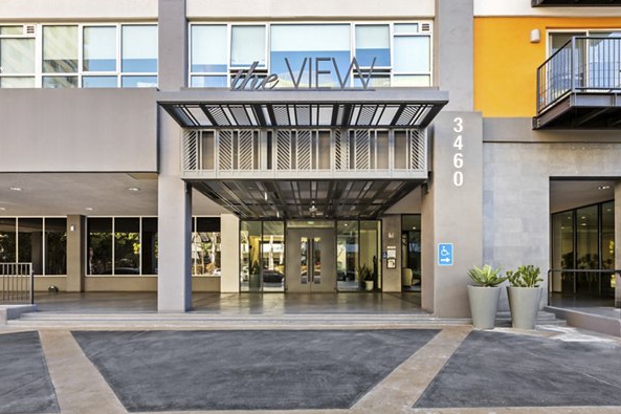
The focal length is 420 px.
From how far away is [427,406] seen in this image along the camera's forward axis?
493 cm

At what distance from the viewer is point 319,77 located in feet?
35.0

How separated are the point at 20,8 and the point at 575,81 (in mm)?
14006

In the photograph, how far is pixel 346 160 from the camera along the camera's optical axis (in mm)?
10076

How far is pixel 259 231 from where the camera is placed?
674 inches

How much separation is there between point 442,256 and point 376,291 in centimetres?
652

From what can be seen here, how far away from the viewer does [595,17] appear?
10766 millimetres

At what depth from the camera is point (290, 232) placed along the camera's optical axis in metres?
17.0

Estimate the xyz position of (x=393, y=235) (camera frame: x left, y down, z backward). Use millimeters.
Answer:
(-3313, 1131, -16764)

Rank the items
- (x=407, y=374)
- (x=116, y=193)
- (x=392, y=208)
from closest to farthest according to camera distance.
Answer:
(x=407, y=374) → (x=116, y=193) → (x=392, y=208)

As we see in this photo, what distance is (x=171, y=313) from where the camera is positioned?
1033 cm

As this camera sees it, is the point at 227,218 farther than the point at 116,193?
Yes

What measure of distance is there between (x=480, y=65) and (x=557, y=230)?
32.2 ft

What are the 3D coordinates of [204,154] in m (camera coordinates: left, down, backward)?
(2.61, -1.29, -10.33)

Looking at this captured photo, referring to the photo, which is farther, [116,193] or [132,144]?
[116,193]

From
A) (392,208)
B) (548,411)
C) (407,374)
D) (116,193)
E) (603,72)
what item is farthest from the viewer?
(392,208)

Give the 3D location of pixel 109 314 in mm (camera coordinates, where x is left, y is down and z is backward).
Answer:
(4992, 2676, -10392)

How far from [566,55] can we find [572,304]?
6.53 meters

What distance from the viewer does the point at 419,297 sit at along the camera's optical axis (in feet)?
47.6

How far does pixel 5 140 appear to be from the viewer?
33.0 ft

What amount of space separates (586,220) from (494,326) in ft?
28.7

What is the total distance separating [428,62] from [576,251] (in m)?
10.0

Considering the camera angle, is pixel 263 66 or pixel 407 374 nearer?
pixel 407 374
